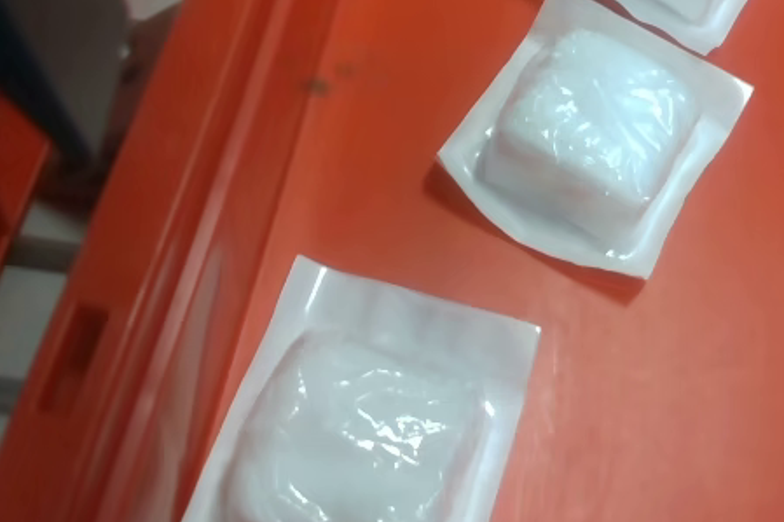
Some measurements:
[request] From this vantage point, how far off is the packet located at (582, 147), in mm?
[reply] 293 millimetres
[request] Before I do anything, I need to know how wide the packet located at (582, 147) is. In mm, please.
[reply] 68 millimetres
